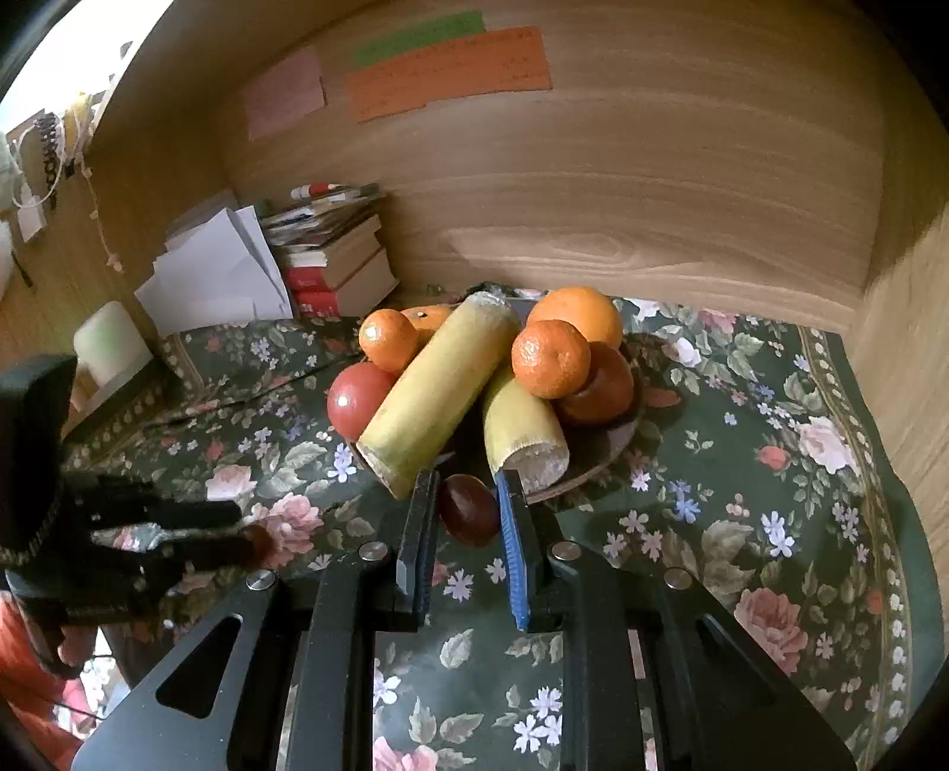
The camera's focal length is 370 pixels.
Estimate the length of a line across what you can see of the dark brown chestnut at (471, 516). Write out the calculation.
Physical size ≈ 2.6 cm
Edge pixels: (451, 476), (486, 545)
Size in the image = √((486 - 451)² + (545 - 476)²) = 77 px
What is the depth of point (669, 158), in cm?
21.4
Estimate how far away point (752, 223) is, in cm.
21.1
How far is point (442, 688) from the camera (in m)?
0.113
